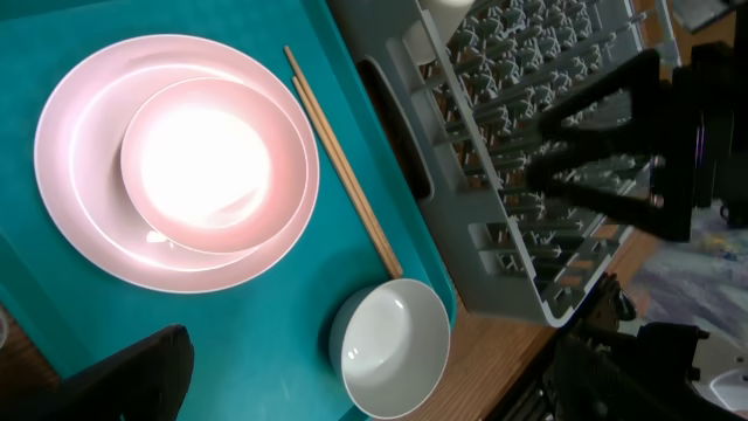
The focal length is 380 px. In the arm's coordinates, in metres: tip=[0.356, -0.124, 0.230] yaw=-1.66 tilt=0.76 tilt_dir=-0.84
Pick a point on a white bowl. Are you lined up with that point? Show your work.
White bowl: pixel (390, 325)
Going straight down, the gripper lands at: (212, 273)
Offset right in the image: about 0.172 m
Offset up in the image: about -0.060 m
Image right, in the arm's axes = (cos(yaw), sin(yaw)) = (cos(-1.66), sin(-1.66)) = (-0.089, -0.996)
Image up, in the arm's axes = (-sin(yaw), cos(yaw)) = (0.996, -0.089)
Move = offset right * image right + offset up * image up = 0.172 * (-0.089, -0.996) + (-0.060) * (0.996, -0.089) = (-0.075, -0.166) m
Goal = tip + move = (0.356, -0.124) + (-0.075, -0.166) = (0.281, -0.290) m
Length of the move = sqrt((-0.075)^2 + (-0.166)^2) = 0.182 m
Lined up (within 0.02 m)? 0.182 >= 0.02, so no
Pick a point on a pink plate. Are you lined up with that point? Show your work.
Pink plate: pixel (97, 98)
Going straight down, the gripper lands at: (212, 273)
Offset right in the image: about -0.076 m
Offset up in the image: about 0.118 m
Image right, in the arm's axes = (cos(yaw), sin(yaw)) = (cos(-1.66), sin(-1.66)) = (-0.089, -0.996)
Image up, in the arm's axes = (-sin(yaw), cos(yaw)) = (0.996, -0.089)
Move = offset right * image right + offset up * image up = -0.076 * (-0.089, -0.996) + 0.118 * (0.996, -0.089) = (0.124, 0.065) m
Goal = tip + move = (0.356, -0.124) + (0.124, 0.065) = (0.480, -0.059) m
Length of the move = sqrt(0.124^2 + 0.065^2) = 0.140 m
Lined up (within 0.02 m)? 0.140 >= 0.02, so no
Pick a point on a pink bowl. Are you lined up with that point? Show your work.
Pink bowl: pixel (214, 153)
Going straight down, the gripper lands at: (212, 273)
Offset right in the image: about 0.000 m
Offset up in the image: about 0.091 m
Image right, in the arm's axes = (cos(yaw), sin(yaw)) = (cos(-1.66), sin(-1.66)) = (-0.089, -0.996)
Image up, in the arm's axes = (-sin(yaw), cos(yaw)) = (0.996, -0.089)
Move = offset right * image right + offset up * image up = 0.000 * (-0.089, -0.996) + 0.091 * (0.996, -0.089) = (0.091, -0.008) m
Goal = tip + move = (0.356, -0.124) + (0.091, -0.008) = (0.447, -0.132) m
Length of the move = sqrt(0.091^2 + (-0.008)^2) = 0.091 m
Lined up (within 0.02 m)? 0.091 >= 0.02, so no
